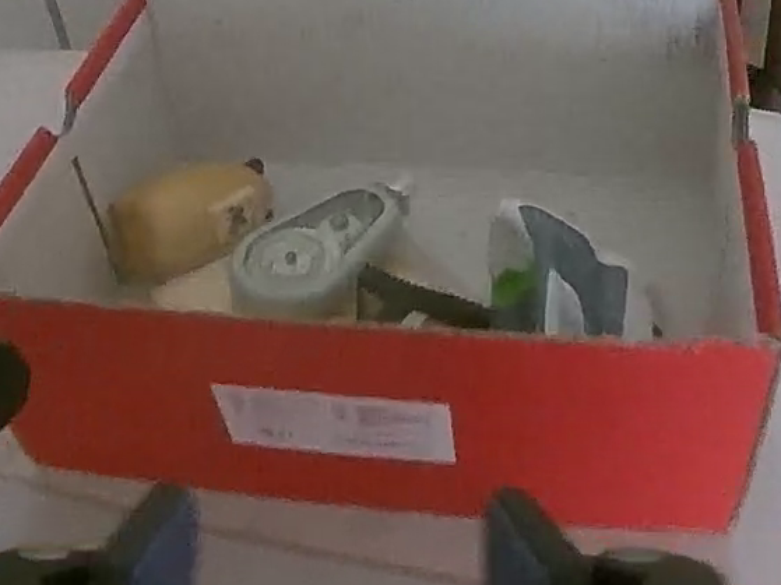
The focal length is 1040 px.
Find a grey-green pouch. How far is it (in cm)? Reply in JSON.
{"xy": [556, 271], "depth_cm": 35.8}
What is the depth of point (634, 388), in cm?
29.3
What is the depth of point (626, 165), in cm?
49.0
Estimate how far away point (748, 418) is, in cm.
29.4
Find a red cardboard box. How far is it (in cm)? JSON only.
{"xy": [368, 418], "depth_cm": 33.3}
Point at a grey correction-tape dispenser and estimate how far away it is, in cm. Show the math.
Location: (319, 257)
Edges: (234, 295), (394, 229)
Size in the image = sqrt((394 - 234)**2 + (295 - 229)**2) = 173 px
Actual size ~ 7.1 cm
Distance = focal length * actual size / size in the image = 1040 * 7.1 / 173 = 42.7 cm
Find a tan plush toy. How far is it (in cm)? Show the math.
Location: (193, 208)
Edges: (107, 254), (266, 181)
Size in the image = sqrt((266 - 107)**2 + (254 - 181)**2) = 175 px
Actual size ~ 7.9 cm
Distance = focal length * actual size / size in the image = 1040 * 7.9 / 175 = 46.9 cm
